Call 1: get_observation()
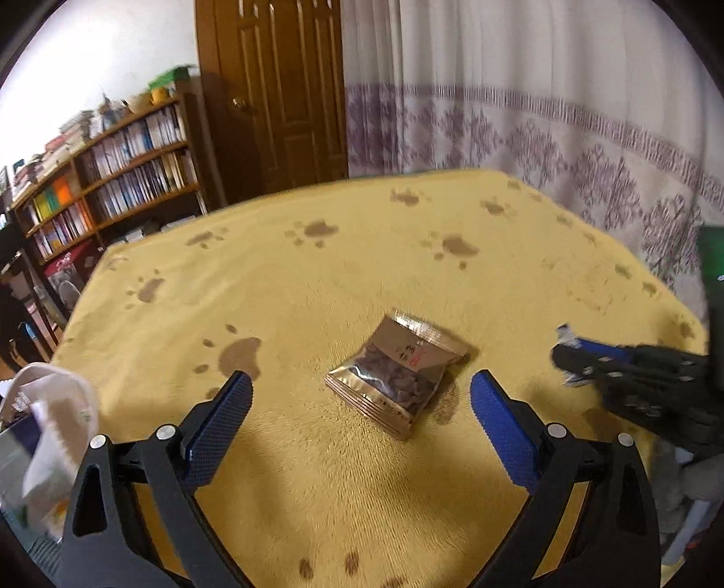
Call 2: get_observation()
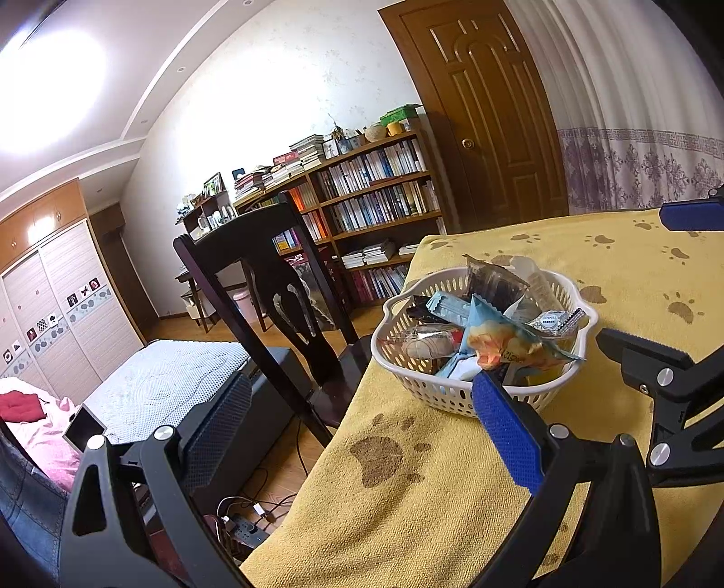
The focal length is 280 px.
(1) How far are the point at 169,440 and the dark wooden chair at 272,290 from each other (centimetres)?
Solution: 66.9
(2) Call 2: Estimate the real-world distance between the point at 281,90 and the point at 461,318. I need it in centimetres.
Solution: 235.1
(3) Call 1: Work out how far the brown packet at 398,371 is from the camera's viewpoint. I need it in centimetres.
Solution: 16.6
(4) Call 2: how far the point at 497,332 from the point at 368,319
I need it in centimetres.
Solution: 186.0
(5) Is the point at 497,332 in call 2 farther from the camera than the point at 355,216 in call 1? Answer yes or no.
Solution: No
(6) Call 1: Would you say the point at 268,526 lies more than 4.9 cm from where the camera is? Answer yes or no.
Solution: Yes
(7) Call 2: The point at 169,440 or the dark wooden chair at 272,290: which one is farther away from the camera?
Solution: dark wooden chair at 272,290
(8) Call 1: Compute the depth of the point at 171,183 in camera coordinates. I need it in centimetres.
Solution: 119.5
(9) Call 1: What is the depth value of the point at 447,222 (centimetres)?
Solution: 33.8
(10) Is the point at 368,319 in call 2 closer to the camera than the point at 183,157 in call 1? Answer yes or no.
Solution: No
